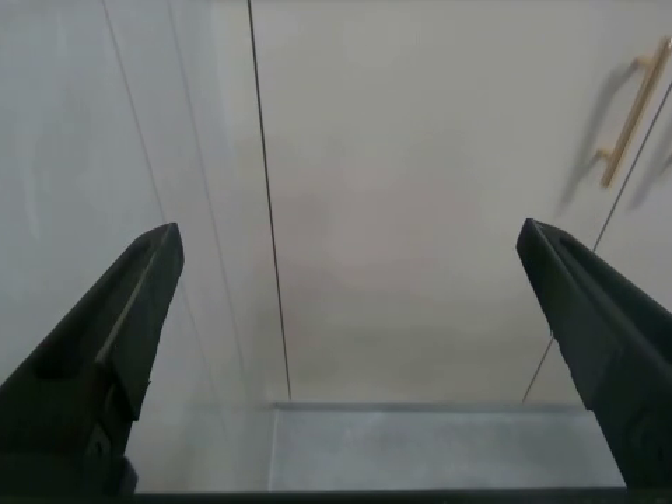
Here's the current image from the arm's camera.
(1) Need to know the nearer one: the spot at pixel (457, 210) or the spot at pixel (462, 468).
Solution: The spot at pixel (457, 210).
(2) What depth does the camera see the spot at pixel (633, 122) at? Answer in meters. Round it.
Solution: 0.43 m.
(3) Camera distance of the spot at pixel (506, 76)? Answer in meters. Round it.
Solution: 0.40 m.
